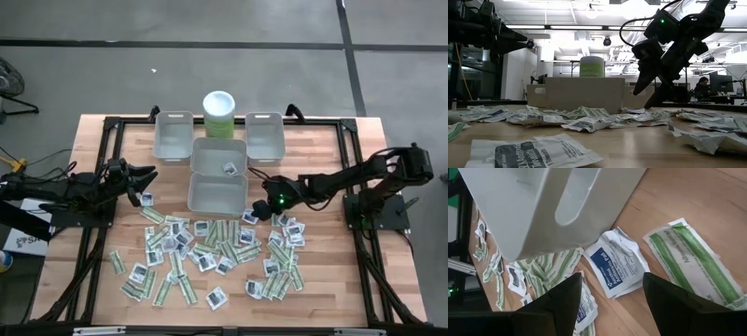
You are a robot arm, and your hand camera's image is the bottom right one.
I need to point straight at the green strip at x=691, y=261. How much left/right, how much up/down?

5.1 cm to the right, 1.3 cm up

